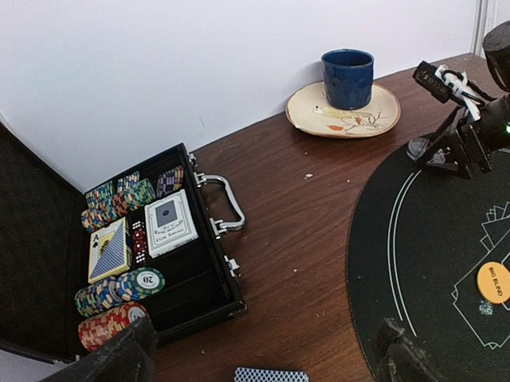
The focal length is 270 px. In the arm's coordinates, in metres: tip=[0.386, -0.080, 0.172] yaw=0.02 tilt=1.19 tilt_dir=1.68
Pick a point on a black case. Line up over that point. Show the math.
Black case: pixel (45, 240)
Where the gripper would land: (300, 373)
Offset right in the image ≈ -0.317 m
Offset up in the image ≈ 0.119 m
Image right, in the arm's axes = (cos(yaw), sin(yaw)) = (cos(0.02), sin(0.02)) = (1.000, 0.020)
Image up, in the arm's axes = (-sin(yaw), cos(yaw)) = (-0.020, 1.000)
Move = offset right · image right + offset up · image up = -0.317 · (1.000, 0.020) + 0.119 · (-0.020, 1.000) = (-0.319, 0.113) m
Target = tip + move = (0.386, -0.080) + (-0.319, 0.113) = (0.067, 0.033) m
Distance to move = √((-0.319)² + 0.113²) = 0.338 m
Already lined up (within 0.02 m)? 0.338 ≥ 0.02, so no
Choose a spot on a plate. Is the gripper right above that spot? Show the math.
Plate: pixel (308, 111)
Where the gripper would land: (300, 373)
Offset right in the image ≈ 0.047 m
Offset up in the image ≈ 0.396 m
Image right, in the arm's axes = (cos(yaw), sin(yaw)) = (cos(0.02), sin(0.02)) = (1.000, 0.020)
Image up, in the arm's axes = (-sin(yaw), cos(yaw)) = (-0.020, 1.000)
Move = offset right · image right + offset up · image up = 0.047 · (1.000, 0.020) + 0.396 · (-0.020, 1.000) = (0.039, 0.397) m
Target = tip + move = (0.386, -0.080) + (0.039, 0.397) = (0.425, 0.317) m
Distance to move = √(0.039² + 0.397²) = 0.399 m
Lined up (within 0.02 m)? 0.399 ≥ 0.02, so no
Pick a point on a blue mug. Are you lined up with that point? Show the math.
Blue mug: pixel (347, 68)
Where the gripper would land: (300, 373)
Offset right in the image ≈ 0.118 m
Offset up in the image ≈ 0.375 m
Image right, in the arm's axes = (cos(yaw), sin(yaw)) = (cos(0.02), sin(0.02)) = (1.000, 0.020)
Image up, in the arm's axes = (-sin(yaw), cos(yaw)) = (-0.020, 1.000)
Move = offset right · image right + offset up · image up = 0.118 · (1.000, 0.020) + 0.375 · (-0.020, 1.000) = (0.110, 0.377) m
Target = tip + move = (0.386, -0.080) + (0.110, 0.377) = (0.496, 0.297) m
Distance to move = √(0.110² + 0.377²) = 0.393 m
Lined up (within 0.02 m)? 0.393 ≥ 0.02, so no
